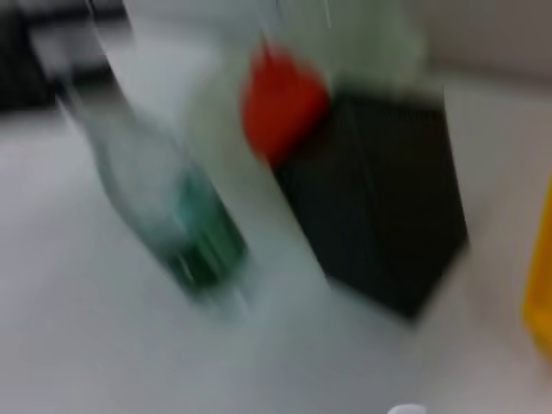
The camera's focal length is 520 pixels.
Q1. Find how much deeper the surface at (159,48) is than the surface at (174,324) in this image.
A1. 27.4 cm

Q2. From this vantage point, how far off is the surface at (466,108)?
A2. 40.9 cm

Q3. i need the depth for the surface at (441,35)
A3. 45.7 cm

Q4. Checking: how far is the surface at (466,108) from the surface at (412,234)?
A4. 16.6 cm

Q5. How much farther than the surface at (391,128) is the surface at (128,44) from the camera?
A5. 44.8 cm

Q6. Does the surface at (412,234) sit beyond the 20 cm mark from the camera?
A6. yes

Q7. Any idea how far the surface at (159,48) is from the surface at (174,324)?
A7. 40.0 cm

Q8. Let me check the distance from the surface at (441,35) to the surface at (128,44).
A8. 44.0 cm

